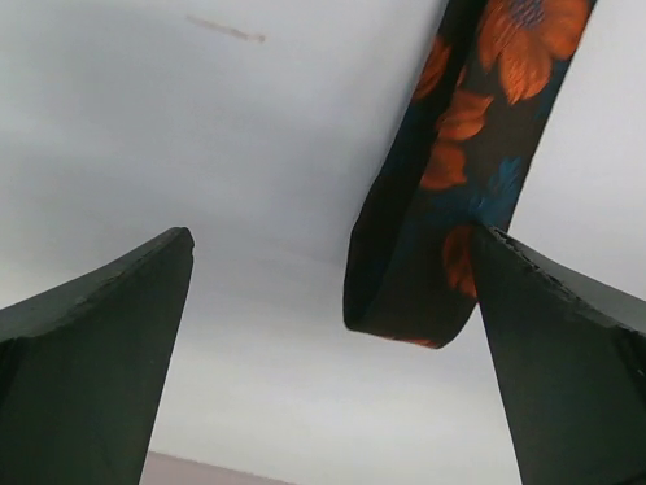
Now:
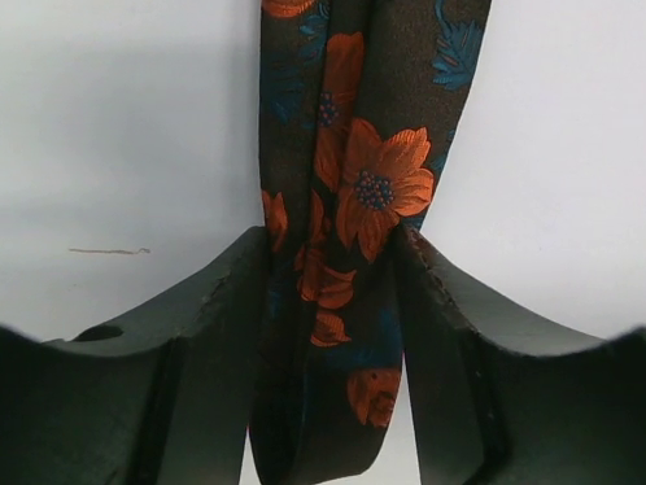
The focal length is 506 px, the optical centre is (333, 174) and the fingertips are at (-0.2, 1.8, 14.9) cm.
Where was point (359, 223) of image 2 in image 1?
[504, 42]
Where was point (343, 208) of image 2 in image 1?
[491, 21]
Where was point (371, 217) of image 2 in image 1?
[517, 37]
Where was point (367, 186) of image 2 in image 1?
[520, 0]
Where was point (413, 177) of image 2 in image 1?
[567, 0]
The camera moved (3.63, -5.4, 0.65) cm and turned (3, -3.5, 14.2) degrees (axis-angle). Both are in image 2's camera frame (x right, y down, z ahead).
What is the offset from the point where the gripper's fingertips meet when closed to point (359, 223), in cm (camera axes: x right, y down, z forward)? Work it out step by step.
Same point in image 1: (504, 42)
Lens distortion: small
Corrected for the turn = (504, 42) rotated by (-3, 3.5, -14.2) degrees = (501, 26)
Disparity in y = 26 − 223 = -197 px
Pixels from centre = 26 − 174 = -148 px
Depth = (focal length × move down − pixels from centre × move ahead) / disparity = (506 × (-5.4) − (-148) × 0.65) / (-197) = (-2732.4 − (-96.2)) / (-197) = -2636.2 / (-197) = 13.4 cm
Right of the camera = (x − centre x) × depth / focal length = (359 − 333) × 13.4 / 506 = 0.7 cm
Down from the camera = (y − centre y) × depth / focal length = (223 − 174) × 13.4 / 506 = 1.3 cm
From the fingertips = (right, down, depth) − fingertips = (0.7, 1.3, 13.4) − (-0.2, 1.8, 14.9) = (0.9, -0.5, -1.5) cm
Between the fingers? maybe
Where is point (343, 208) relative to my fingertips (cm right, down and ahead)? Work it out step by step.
Same point in image 1: (491, 21)
Lens distortion: small
Corrected for the turn = (491, 21) rotated by (-3, 3.5, -14.2) degrees = (483, 9)
Disparity in y = 9 − 208 = -199 px
Pixels from centre = 9 − 174 = -165 px
Depth = (focal length × move down − pixels from centre × move ahead) / disparity = (506 × (-5.4) − (-165) × 0.65) / (-199) = (-2732.4 − (-107.25)) / (-199) = -2625.15 / (-199) = 13.2 cm
Right of the camera = (x − centre x) × depth / focal length = (343 − 333) × 13.2 / 506 = 0.3 cm
Down from the camera = (y − centre y) × depth / focal length = (208 − 174) × 13.2 / 506 = 0.9 cm
From the fingertips = (right, down, depth) − fingertips = (0.3, 0.9, 13.2) − (-0.2, 1.8, 14.9) = (0.5, -0.9, -1.7) cm
Between the fingers? no
